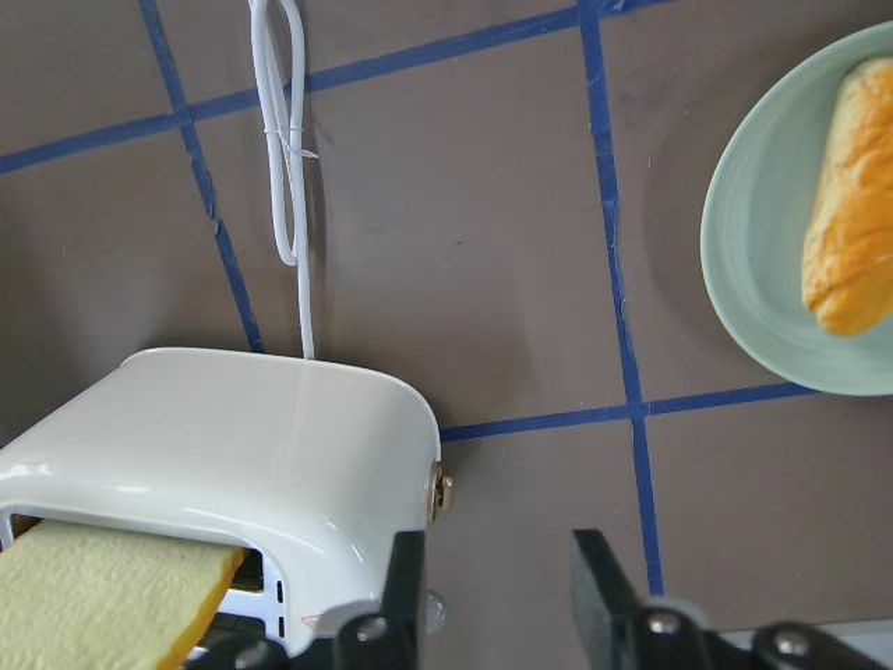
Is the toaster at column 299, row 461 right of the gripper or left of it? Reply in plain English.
left

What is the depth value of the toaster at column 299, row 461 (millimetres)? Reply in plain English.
Close to 325 mm.

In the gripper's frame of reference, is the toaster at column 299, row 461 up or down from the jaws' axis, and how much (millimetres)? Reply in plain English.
Go 20 mm down.

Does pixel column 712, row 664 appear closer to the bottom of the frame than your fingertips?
Yes.

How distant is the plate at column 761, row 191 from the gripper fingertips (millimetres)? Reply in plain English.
288 mm.

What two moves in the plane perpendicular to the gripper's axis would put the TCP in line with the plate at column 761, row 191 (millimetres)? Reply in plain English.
It's 160 mm right and 119 mm up in the gripper's frame.

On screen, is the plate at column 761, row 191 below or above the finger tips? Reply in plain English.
In the photo, the plate at column 761, row 191 is above the finger tips.

